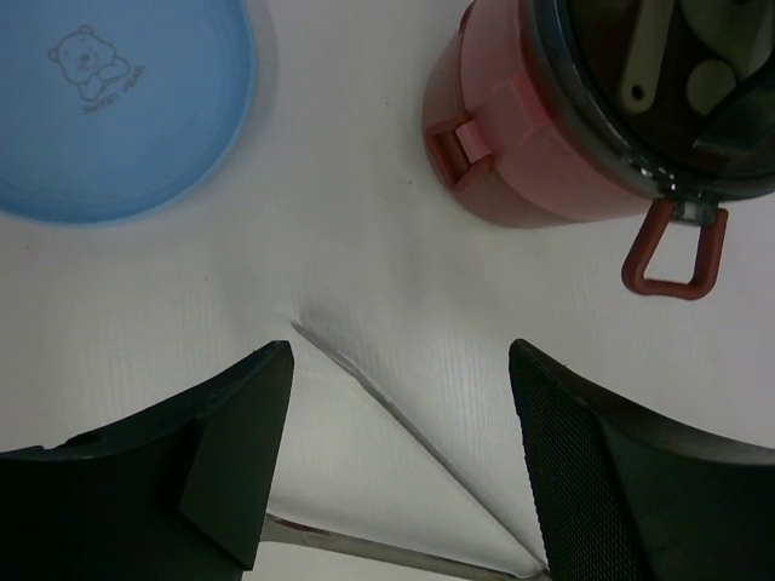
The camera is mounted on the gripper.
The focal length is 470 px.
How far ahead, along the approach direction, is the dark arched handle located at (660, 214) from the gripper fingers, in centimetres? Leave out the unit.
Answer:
5.4
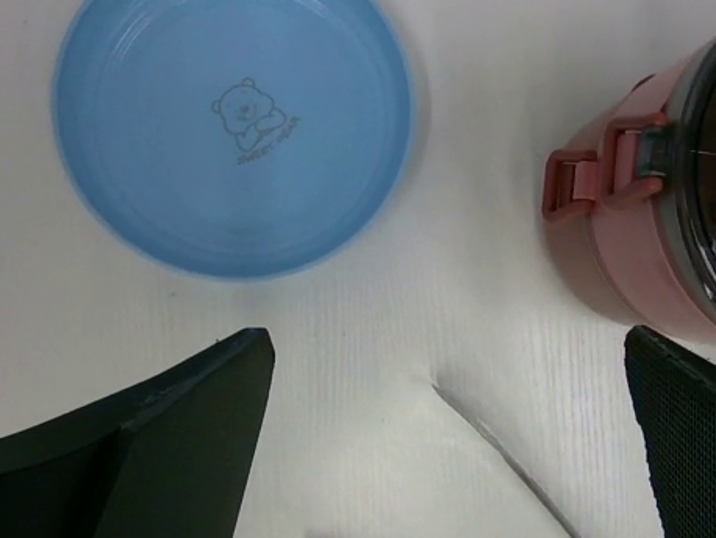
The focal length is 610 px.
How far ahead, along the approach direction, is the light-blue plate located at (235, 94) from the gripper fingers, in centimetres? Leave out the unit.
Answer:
22.9
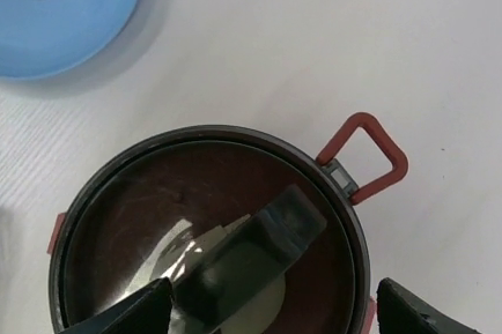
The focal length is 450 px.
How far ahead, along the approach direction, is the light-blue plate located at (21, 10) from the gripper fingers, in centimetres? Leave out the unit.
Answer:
28.5
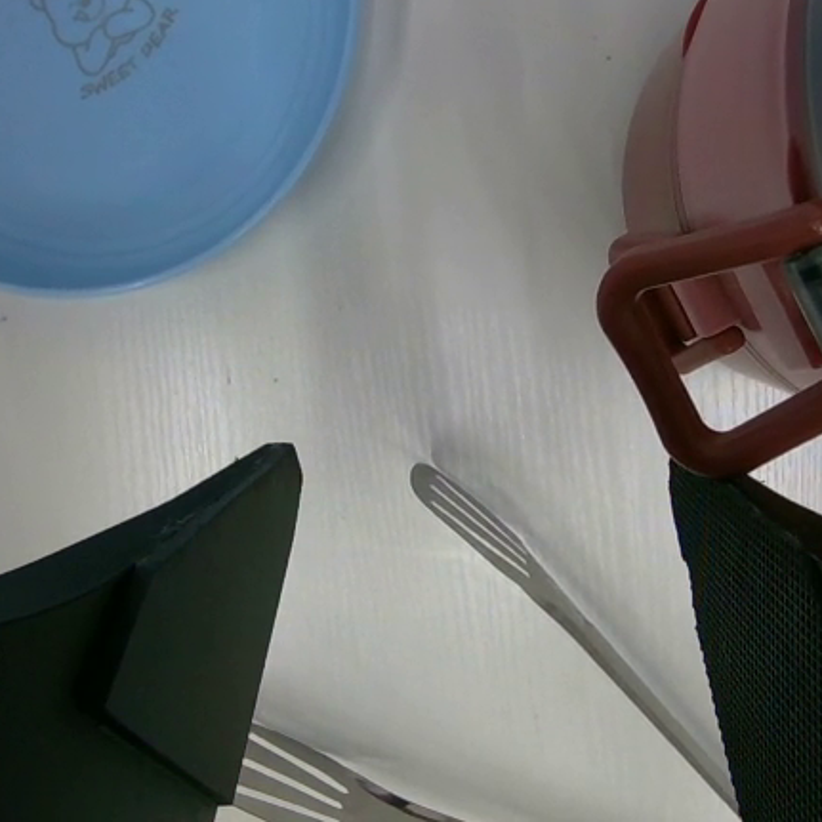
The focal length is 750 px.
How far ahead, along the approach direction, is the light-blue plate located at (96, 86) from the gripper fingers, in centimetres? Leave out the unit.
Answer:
16.0
